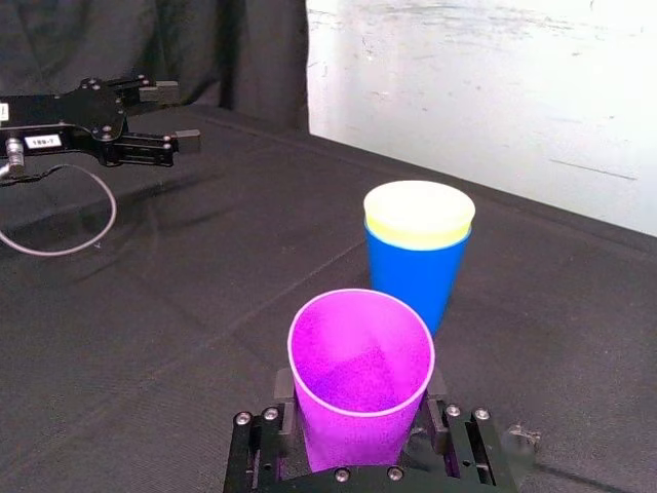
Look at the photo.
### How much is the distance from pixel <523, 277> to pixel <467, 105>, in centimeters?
48.2 cm

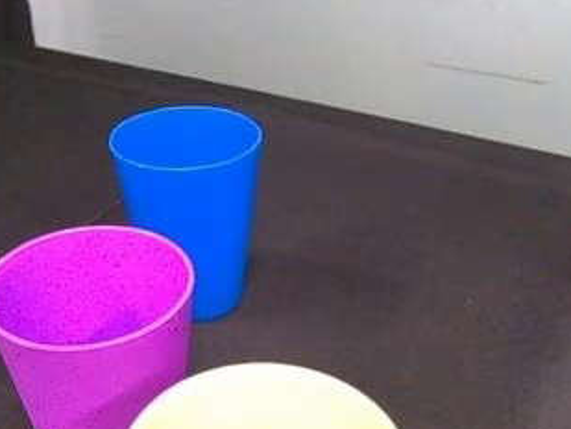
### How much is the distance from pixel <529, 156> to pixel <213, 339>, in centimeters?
26.2 cm

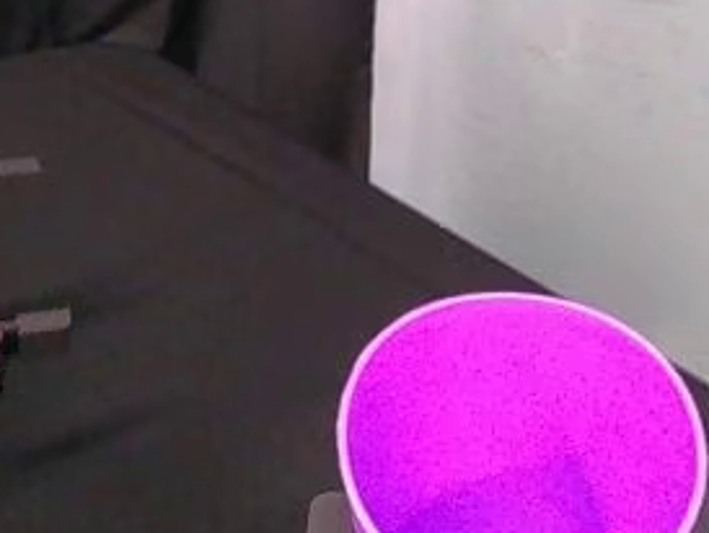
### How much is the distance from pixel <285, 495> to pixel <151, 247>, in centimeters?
21.7 cm

